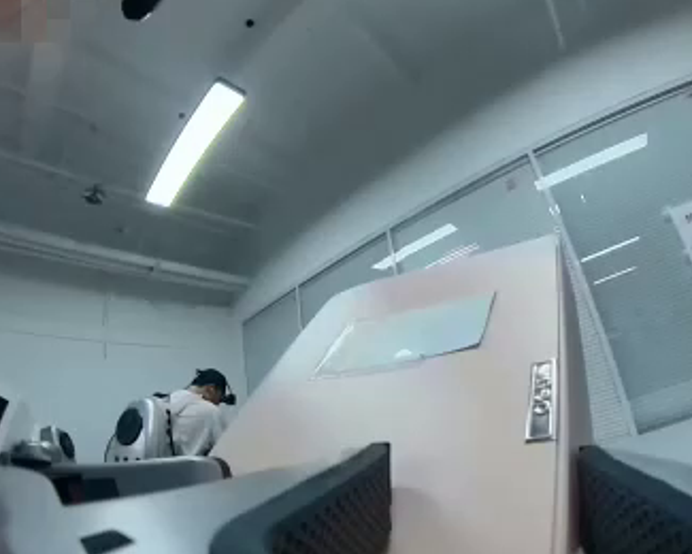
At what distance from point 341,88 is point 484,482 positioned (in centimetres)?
295.2

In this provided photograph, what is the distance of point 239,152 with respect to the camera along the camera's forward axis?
3058mm

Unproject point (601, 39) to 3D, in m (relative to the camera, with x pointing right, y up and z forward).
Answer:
(1.377, 1.524, 1.235)

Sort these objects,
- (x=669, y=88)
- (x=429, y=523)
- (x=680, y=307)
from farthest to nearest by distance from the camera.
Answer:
(x=669, y=88) > (x=680, y=307) > (x=429, y=523)

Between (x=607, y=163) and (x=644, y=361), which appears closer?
(x=644, y=361)

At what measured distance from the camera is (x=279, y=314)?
3022mm

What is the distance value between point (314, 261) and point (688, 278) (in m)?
2.570

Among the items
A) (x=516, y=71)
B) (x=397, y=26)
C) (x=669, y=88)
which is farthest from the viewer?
(x=397, y=26)

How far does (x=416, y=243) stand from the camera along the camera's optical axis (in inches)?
79.28

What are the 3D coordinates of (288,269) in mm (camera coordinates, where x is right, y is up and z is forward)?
(-517, 67, 3035)

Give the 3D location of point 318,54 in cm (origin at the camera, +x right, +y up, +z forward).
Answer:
(-32.6, 168.8, 230.3)

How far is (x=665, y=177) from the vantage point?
0.932 m

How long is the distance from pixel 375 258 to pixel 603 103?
1.751 m

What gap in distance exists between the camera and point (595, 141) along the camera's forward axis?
1.234 meters

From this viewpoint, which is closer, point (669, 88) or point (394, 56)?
point (669, 88)

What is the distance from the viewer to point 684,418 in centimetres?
72.5

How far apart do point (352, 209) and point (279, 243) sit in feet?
3.296

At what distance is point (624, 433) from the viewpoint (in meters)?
0.913

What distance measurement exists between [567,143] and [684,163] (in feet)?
2.093

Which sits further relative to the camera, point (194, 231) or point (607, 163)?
point (194, 231)

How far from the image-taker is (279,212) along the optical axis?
3.355 meters

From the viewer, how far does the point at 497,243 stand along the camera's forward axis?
1.584m

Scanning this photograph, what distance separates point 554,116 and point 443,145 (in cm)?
75.4
